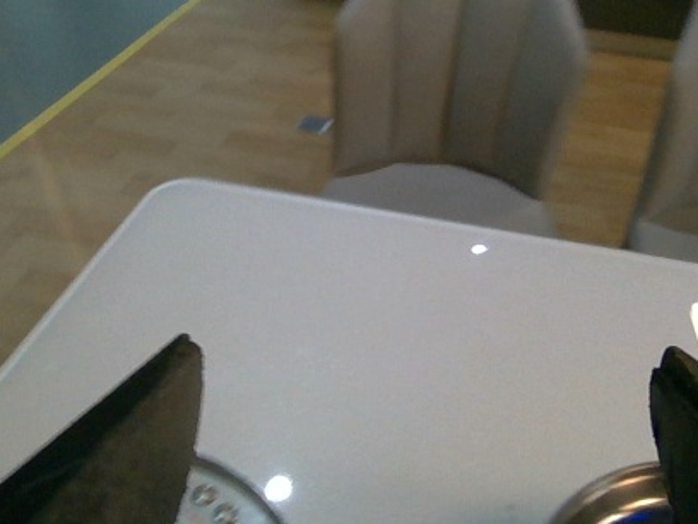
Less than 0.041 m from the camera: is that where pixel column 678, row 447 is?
no
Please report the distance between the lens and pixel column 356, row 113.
1.37 m
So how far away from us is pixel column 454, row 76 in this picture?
1.38 m
